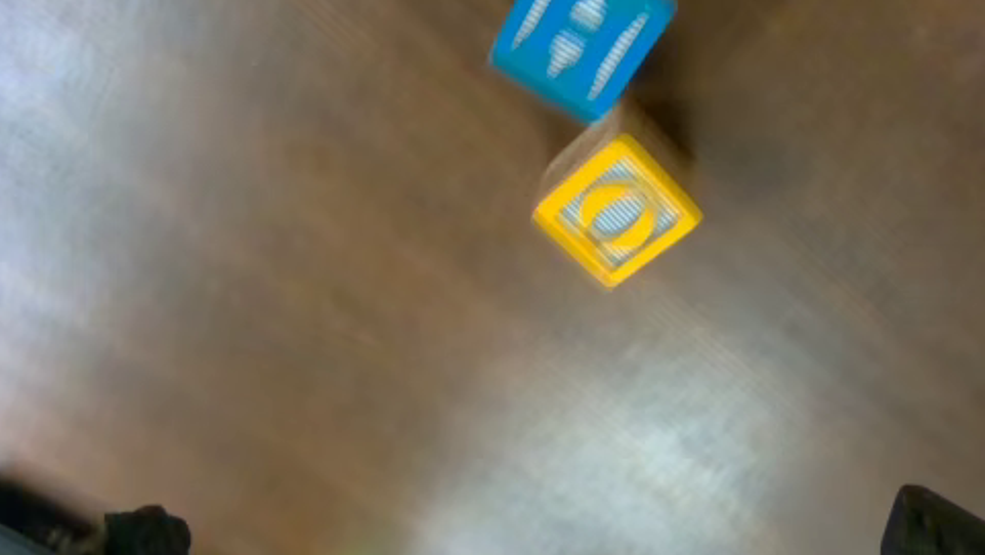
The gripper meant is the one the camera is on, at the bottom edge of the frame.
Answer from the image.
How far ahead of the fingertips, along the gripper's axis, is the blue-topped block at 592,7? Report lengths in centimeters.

8.3 cm

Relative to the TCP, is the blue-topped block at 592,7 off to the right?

Yes

